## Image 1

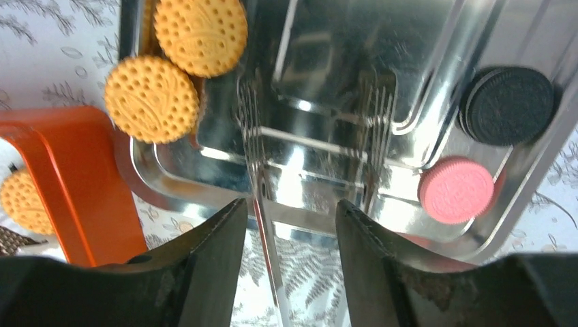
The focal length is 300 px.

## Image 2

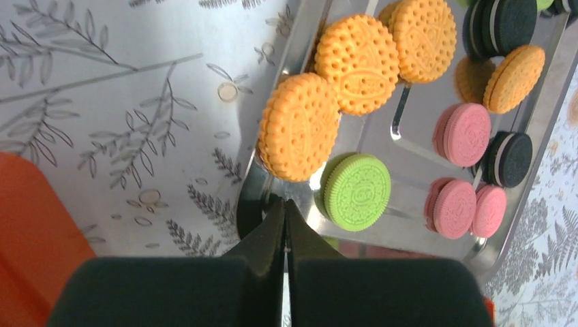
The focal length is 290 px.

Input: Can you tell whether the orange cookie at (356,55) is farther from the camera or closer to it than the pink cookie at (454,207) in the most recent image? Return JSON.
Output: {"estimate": "closer"}
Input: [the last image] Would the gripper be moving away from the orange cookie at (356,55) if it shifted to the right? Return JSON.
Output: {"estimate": false}
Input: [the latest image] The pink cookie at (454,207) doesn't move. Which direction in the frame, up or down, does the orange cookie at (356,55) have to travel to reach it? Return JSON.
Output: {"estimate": "down"}
